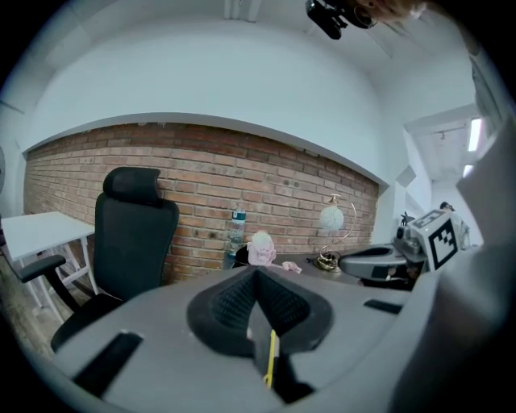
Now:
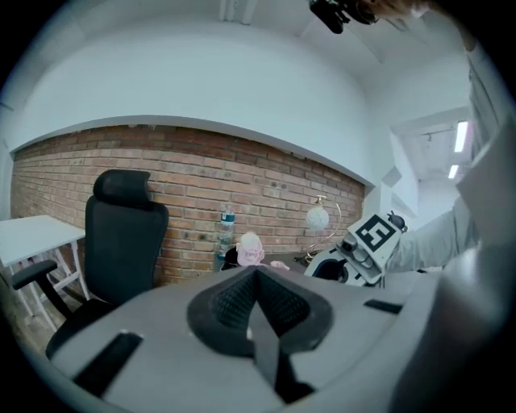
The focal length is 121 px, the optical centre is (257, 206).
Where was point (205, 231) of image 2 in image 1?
[216, 230]
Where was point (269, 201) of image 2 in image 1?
[281, 199]
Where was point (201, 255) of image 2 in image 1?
[212, 253]
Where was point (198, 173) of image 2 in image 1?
[209, 170]
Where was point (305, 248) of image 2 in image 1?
[317, 248]
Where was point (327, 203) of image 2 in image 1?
[342, 203]
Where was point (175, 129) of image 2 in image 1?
[185, 127]
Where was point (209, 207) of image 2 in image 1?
[220, 205]
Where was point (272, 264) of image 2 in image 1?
[283, 264]
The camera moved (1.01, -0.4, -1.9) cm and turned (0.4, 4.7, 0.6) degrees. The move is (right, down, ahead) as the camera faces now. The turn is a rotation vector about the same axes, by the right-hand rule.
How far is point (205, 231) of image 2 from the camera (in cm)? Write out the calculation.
In image 1: (216, 230)
Lens distortion: small
Without the rotation = (216, 230) rotated by (-0.4, -4.7, -0.6) degrees = (205, 232)
Parallax in y = 232 − 231 = 1 px, too small to triangulate
Estimated depth ≈ 63.1 cm
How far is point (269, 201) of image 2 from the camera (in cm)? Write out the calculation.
In image 1: (281, 199)
Lens distortion: small
Without the rotation = (281, 199) rotated by (-0.4, -4.7, -0.6) degrees = (271, 200)
Parallax in x = 271 − 269 = 2 px, too small to triangulate
Estimated depth ≈ 74.2 cm
